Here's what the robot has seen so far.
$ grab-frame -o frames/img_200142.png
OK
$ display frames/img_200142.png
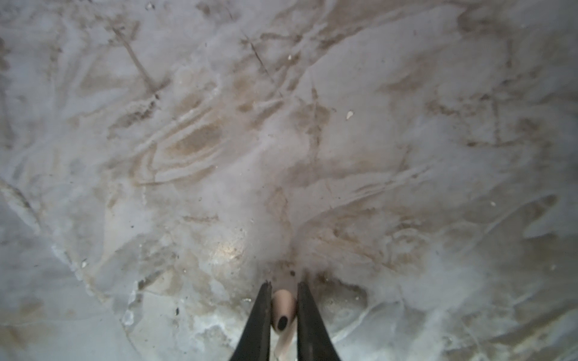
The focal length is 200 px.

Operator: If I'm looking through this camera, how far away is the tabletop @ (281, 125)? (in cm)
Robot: 10
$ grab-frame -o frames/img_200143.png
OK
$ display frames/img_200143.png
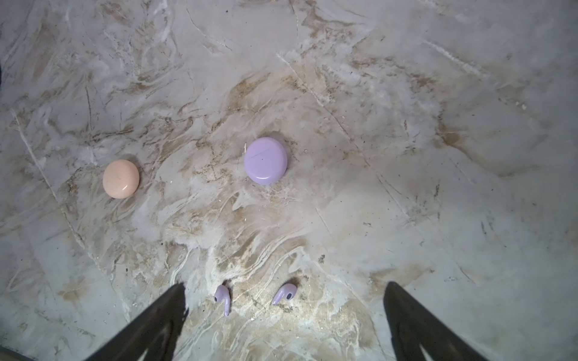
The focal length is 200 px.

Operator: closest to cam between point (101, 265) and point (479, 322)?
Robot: point (479, 322)
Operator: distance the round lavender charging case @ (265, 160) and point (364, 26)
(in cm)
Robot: 18
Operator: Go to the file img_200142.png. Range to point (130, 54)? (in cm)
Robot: 10
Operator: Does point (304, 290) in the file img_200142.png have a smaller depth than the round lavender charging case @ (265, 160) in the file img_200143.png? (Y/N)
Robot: Y
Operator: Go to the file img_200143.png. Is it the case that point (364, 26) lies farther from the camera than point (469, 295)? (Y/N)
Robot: Y
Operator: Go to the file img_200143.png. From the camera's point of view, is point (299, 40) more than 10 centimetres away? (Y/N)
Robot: Y
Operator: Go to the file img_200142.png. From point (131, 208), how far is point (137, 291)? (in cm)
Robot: 4
